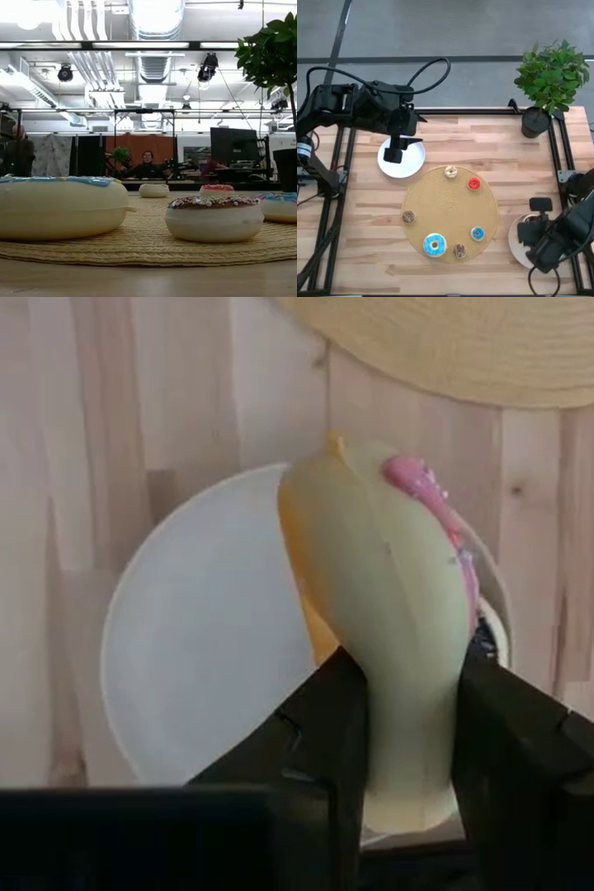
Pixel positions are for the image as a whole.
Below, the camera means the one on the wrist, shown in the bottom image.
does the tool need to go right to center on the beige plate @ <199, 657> No
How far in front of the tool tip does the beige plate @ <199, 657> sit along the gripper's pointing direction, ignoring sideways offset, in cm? The beige plate @ <199, 657>: 15.3 centimetres.
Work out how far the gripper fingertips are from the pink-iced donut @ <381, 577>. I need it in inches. Approximately 1.1 inches.
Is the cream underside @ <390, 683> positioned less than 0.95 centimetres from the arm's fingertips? No
